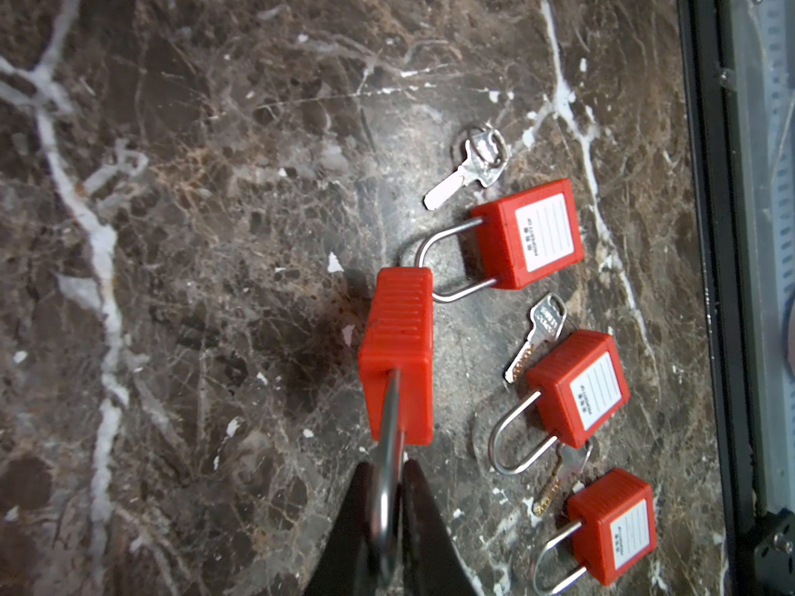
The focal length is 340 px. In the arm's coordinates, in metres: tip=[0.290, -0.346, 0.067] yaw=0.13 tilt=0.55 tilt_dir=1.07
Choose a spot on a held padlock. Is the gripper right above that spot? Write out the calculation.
Held padlock: pixel (399, 355)
Spot straight below the gripper: (341, 411)
Offset right in the image ≈ 0.003 m
Offset up in the image ≈ 0.033 m
Image right, in the arm's axes = (cos(yaw), sin(yaw)) = (cos(0.13), sin(0.13)) = (0.992, 0.130)
Image up, in the arm's axes = (-sin(yaw), cos(yaw)) = (-0.130, 0.992)
Move = offset right * image right + offset up * image up = 0.003 * (0.992, 0.130) + 0.033 * (-0.130, 0.992) = (-0.001, 0.033) m
Goal = tip + move = (0.290, -0.346) + (-0.001, 0.033) = (0.289, -0.313) m
Length of the move = sqrt((-0.001)^2 + 0.033^2) = 0.033 m
Lined up (within 0.02 m)? 0.033 >= 0.02, so no
